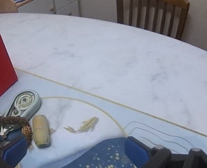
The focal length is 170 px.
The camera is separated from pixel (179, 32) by 95.7 centimetres.
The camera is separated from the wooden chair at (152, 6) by 97.8 centimetres.
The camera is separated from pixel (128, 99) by 28.8 centimetres.
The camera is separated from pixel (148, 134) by 24.0 centimetres.
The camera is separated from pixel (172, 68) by 35.3 centimetres.
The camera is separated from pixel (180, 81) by 32.5 centimetres.
